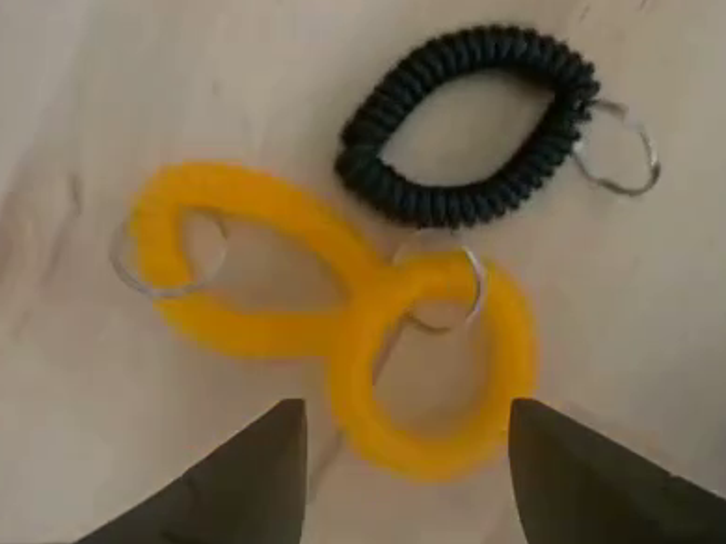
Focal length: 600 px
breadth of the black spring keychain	4.1 centimetres
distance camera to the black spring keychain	14.3 centimetres
